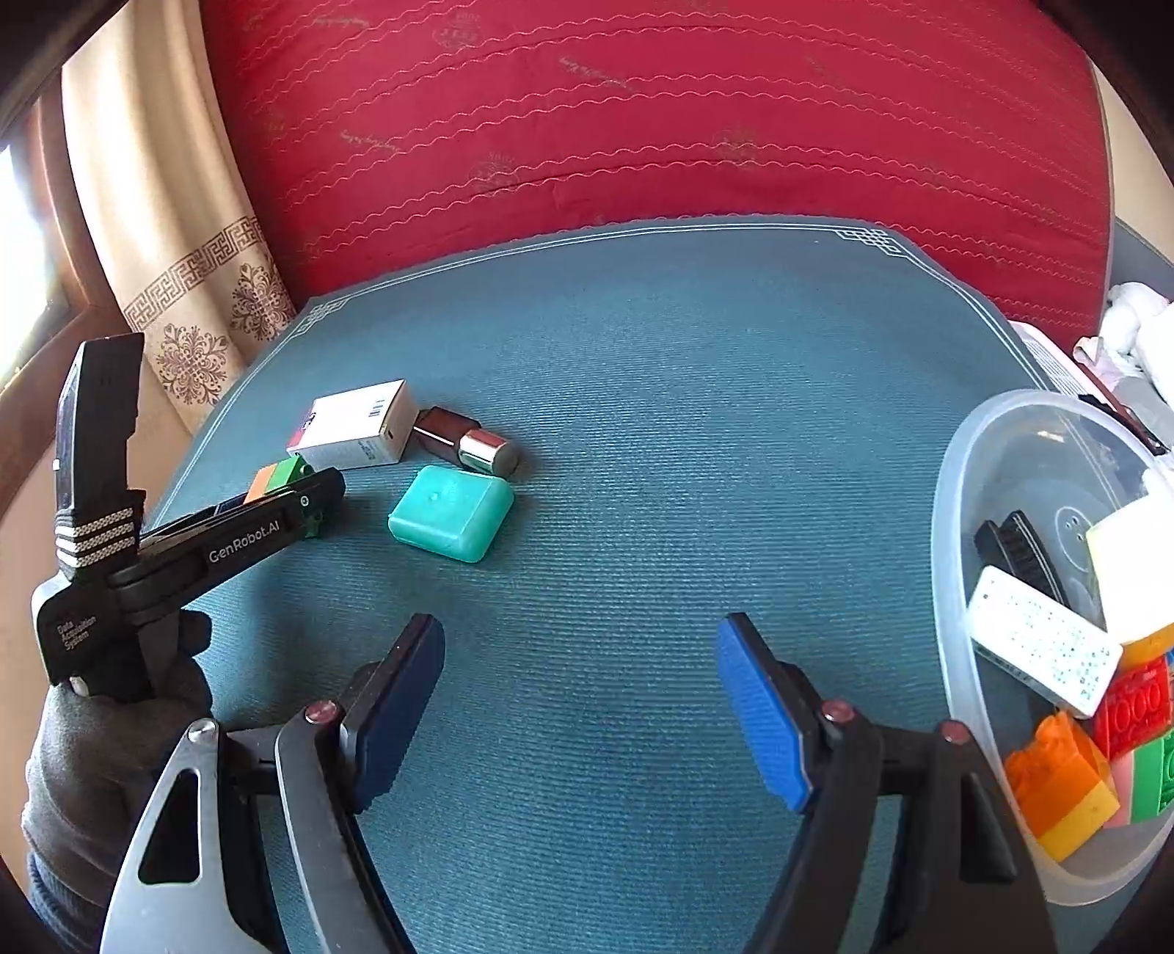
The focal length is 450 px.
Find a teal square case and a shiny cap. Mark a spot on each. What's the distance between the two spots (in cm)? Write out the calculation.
Teal square case: pixel (450, 511), depth ~ 17.9 cm
Shiny cap: pixel (486, 452), depth ~ 19.9 cm
Offset across the image ~ 2.9 cm
Depth offset = 19.9 - 17.9 = 2.0 cm
Distance = sqrt(offset across the image**2 + depth offset**2) = sqrt(2.9**2 + 2.0**2) = 3.5 cm
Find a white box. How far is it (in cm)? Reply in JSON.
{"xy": [365, 425], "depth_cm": 22.0}
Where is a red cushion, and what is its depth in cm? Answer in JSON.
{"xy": [393, 140], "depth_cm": 41.4}
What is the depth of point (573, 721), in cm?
13.2
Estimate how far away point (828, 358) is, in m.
0.22
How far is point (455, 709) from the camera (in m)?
0.14
